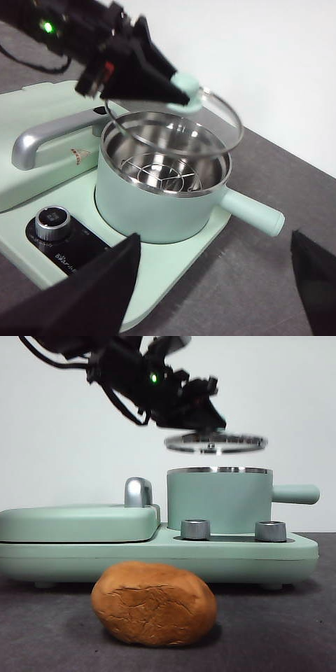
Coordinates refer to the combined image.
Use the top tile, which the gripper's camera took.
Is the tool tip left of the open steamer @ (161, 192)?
no
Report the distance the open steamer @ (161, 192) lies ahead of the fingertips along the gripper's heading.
18.3 centimeters
